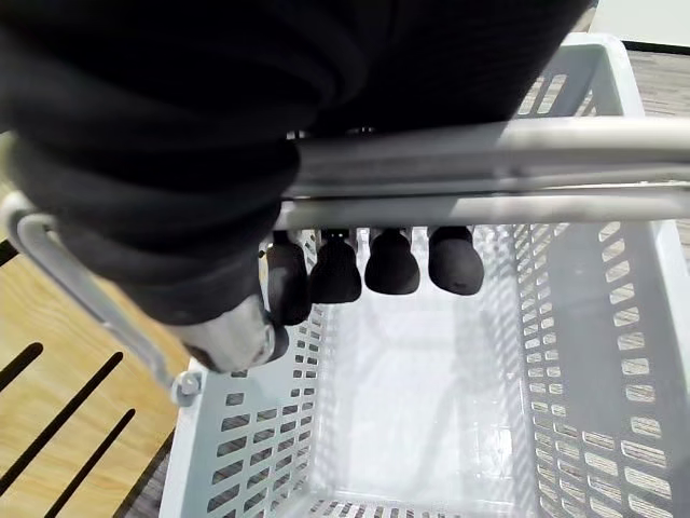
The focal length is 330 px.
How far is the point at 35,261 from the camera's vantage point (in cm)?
8.4

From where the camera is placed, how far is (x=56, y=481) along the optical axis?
0.418 metres

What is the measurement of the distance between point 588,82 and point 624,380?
18.3cm

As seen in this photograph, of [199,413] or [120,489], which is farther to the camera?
[120,489]

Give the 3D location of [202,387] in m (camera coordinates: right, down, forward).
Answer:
(-0.076, 0.066, 0.184)

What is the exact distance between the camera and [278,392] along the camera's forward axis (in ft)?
0.884

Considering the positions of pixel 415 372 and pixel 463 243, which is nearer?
pixel 463 243

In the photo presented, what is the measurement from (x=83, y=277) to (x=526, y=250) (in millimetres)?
350

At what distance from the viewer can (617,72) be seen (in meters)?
0.183

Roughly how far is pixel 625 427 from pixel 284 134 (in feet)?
0.776

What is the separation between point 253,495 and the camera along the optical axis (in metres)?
0.234

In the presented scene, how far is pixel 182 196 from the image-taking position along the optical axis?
0.050 metres

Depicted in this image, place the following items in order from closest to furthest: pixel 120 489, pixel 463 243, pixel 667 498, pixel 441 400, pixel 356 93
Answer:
1. pixel 356 93
2. pixel 463 243
3. pixel 667 498
4. pixel 441 400
5. pixel 120 489

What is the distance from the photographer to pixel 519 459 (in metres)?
0.300

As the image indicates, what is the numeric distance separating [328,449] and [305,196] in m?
0.312

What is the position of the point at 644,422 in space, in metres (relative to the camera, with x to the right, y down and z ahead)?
(0.157, 0.077, 0.164)

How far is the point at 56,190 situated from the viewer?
4.9cm
